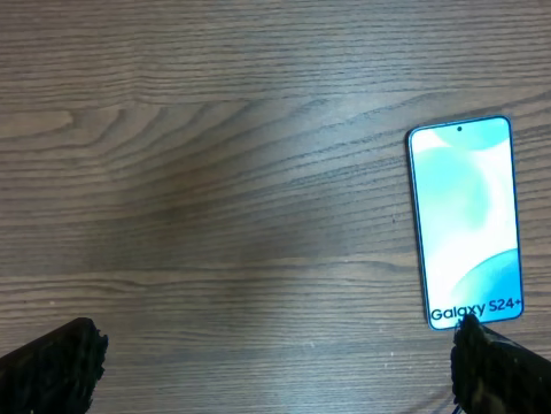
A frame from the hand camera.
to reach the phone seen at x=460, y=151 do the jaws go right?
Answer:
yes
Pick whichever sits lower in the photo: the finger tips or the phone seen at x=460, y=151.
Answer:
the finger tips
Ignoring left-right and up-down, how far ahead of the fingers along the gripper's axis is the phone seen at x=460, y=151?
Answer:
19.2 cm
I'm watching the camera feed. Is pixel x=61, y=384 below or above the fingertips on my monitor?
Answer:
below
